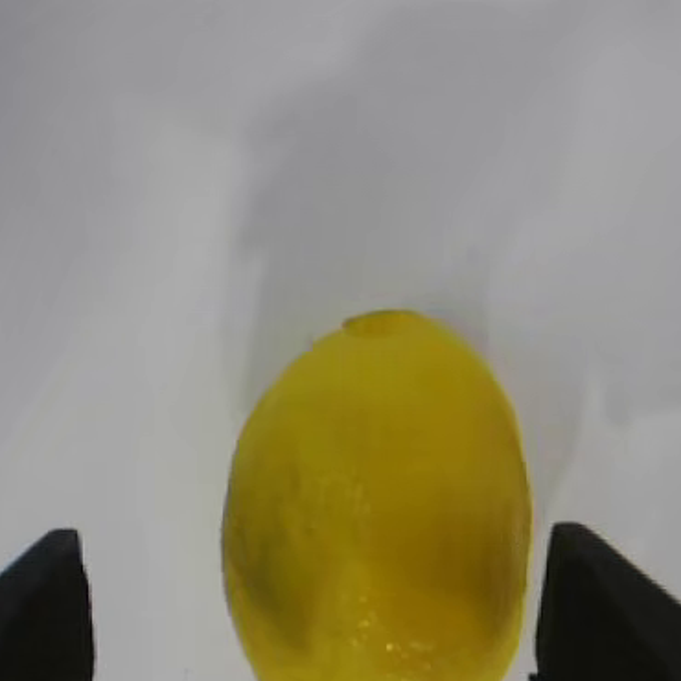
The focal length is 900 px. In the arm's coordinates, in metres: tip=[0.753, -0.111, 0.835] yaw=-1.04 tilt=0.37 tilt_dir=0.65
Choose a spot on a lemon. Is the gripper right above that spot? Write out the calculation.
Lemon: pixel (378, 532)
Going straight down, the gripper lands at: (308, 589)
Offset right in the image ≈ 0.010 m
Offset up in the image ≈ 0.008 m
Image right, in the arm's axes = (cos(yaw), sin(yaw)) = (cos(-1.04), sin(-1.04)) = (0.506, -0.862)
Image up, in the arm's axes = (-sin(yaw), cos(yaw)) = (0.862, 0.506)
Move = offset right × image right + offset up × image up = 0.010 × (0.506, -0.862) + 0.008 × (0.862, 0.506) = (0.012, -0.005) m
New position = tip + move = (0.753, -0.111) + (0.012, -0.005) = (0.765, -0.116) m
Length of the move = √(0.012² + (-0.005)²) = 0.013 m
Lined up (within 0.02 m)? 0.013 < 0.02, so yes
